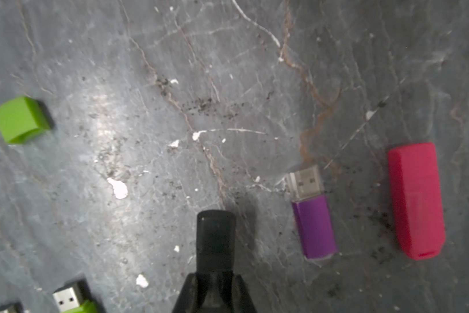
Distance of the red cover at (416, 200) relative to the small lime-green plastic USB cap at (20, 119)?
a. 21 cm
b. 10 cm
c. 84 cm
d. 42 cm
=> a
